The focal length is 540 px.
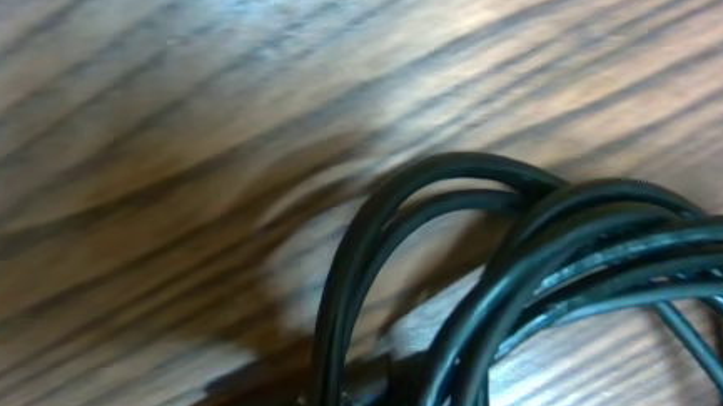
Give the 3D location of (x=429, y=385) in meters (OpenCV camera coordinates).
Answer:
(0.013, 0.035, 0.103)

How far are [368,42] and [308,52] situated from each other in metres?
0.011

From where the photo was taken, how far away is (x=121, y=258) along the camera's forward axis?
100mm

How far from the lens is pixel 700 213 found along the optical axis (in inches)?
4.59

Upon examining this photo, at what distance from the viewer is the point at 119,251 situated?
0.100m

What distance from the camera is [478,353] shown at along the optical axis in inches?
4.01

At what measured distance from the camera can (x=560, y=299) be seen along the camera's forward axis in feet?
0.352

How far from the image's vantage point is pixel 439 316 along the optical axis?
116 mm

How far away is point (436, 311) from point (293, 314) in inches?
1.21

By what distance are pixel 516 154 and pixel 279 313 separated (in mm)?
58

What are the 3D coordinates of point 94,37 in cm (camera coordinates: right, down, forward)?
(-4.6, -2.9, 9.3)

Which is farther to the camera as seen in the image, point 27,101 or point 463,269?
point 463,269

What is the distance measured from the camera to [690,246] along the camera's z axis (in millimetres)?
111

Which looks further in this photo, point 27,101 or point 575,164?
point 575,164

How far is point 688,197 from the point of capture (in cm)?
12.3

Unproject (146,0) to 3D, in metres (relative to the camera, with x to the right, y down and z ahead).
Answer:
(-0.037, -0.035, 0.094)

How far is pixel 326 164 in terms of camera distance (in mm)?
105

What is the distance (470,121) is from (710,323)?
0.253 ft

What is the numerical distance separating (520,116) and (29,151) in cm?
9.3

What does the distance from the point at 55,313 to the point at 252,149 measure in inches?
1.95
